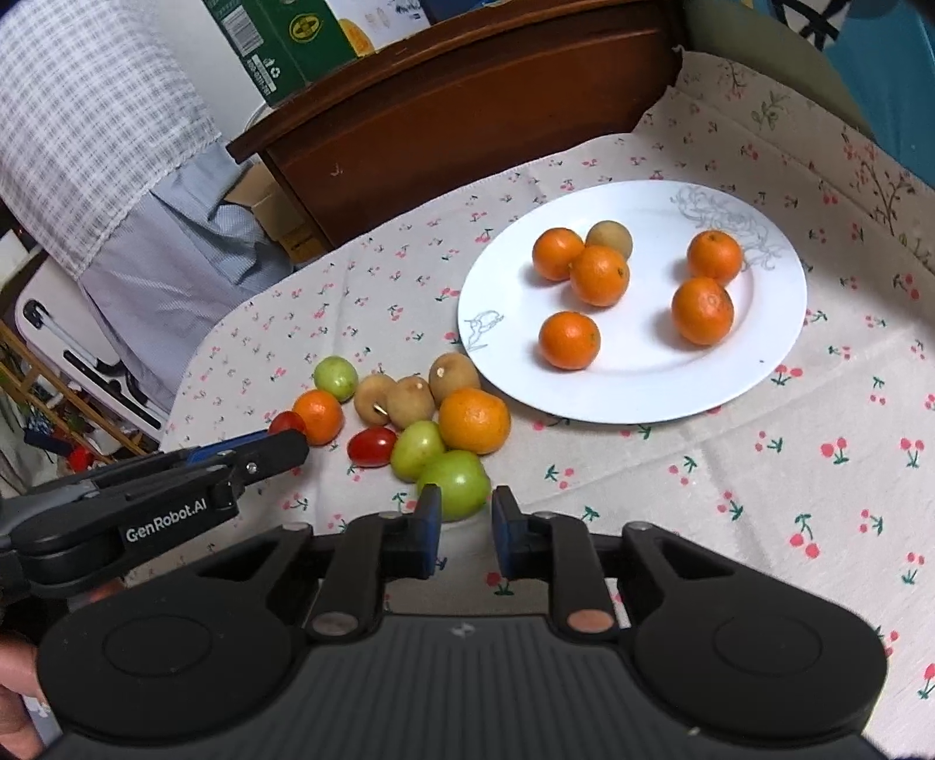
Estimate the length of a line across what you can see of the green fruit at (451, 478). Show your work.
Real size: about 3.0 cm
Endpoints: (433, 459), (480, 510)
Size in the image = sqrt((480 - 433)^2 + (510 - 459)^2) = 69 px
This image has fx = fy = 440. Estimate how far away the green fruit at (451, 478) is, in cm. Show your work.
Distance from the camera = focal length * real size / size in the image = 440 * 3.0 / 69 = 19.1 cm
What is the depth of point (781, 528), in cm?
12.7
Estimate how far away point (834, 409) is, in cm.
14.0
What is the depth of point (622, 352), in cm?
20.7
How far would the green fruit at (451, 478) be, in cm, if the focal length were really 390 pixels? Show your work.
Distance from the camera = focal length * real size / size in the image = 390 * 3.0 / 69 = 17.0 cm
